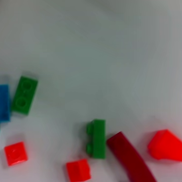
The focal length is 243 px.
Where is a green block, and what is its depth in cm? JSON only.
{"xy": [24, 95], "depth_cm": 20.4}
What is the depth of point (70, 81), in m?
0.22
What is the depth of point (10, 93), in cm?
21.1
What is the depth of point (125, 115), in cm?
21.5
